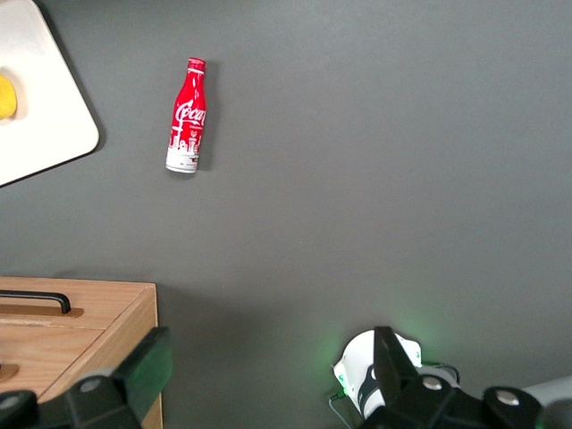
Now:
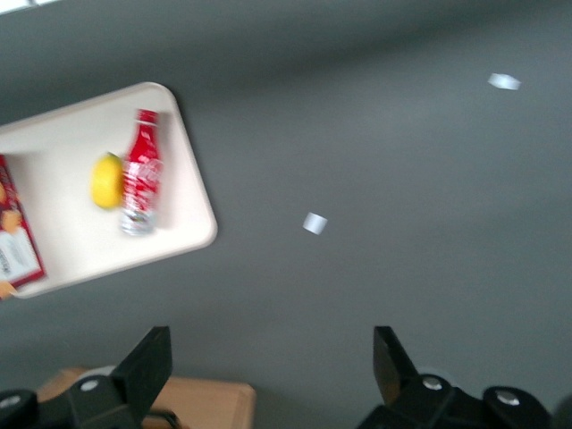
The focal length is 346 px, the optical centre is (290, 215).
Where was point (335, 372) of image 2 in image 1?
[230, 270]
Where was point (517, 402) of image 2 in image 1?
on the gripper
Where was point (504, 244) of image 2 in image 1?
[377, 139]
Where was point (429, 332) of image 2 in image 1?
[313, 229]
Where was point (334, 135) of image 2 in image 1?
[199, 39]
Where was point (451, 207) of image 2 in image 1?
[321, 105]
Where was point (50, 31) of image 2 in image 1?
out of view
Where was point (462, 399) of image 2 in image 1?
on the gripper
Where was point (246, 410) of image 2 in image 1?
[142, 303]
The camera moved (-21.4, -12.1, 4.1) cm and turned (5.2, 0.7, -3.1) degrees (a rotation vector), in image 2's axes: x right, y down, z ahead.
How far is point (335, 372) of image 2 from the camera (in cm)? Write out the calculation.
Match in image 1: (230, 270)
Lens distortion: small
With the camera's turn undone = (230, 270) rotated by (-5.2, -0.7, 3.1) degrees = (221, 299)
Parallax in x = 221 − 335 = -114 px
Pixels from centre = 221 − 290 = -69 px
Depth = (focal length × move right − pixels from centre × move ahead) ÷ parallax = (346 × (-21.4) − (-69) × 4.1) ÷ (-114) = (-7404.4 − (-282.9)) ÷ (-114) = -7121.5 ÷ (-114) = 62.5 cm
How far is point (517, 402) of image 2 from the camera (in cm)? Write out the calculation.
Match in image 1: it moves with the camera, so can't triangulate
Depth by eye ≈ 8.6 cm
